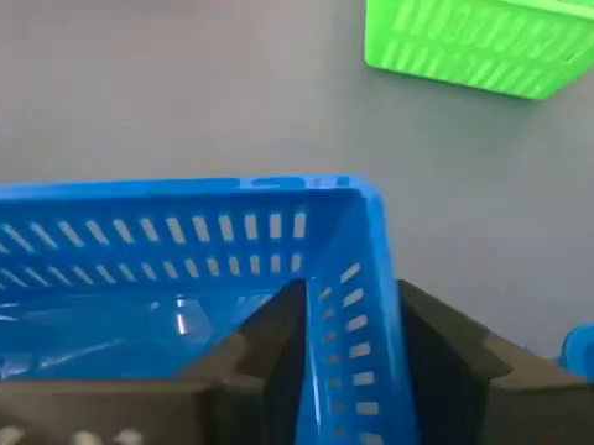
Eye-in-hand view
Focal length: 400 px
<question>Say the move that gets the fingers lined up with the green basket @ column 511, row 47. Roughly is fine. Answer in a sentence.</question>
<answer>You'd go 70 millimetres right and 68 millimetres up.</answer>
<question>How far should I advance the hand so its fingertips are level with the green basket @ column 511, row 47? Roughly is fine. Tell me briefly.</question>
<answer>About 80 millimetres along the axis.</answer>
<question>Distance from the end of the fingers to the blue basket @ column 88, row 279, please. Roughly is fine. Tell me briefly.</question>
<answer>Looks like 84 millimetres.</answer>
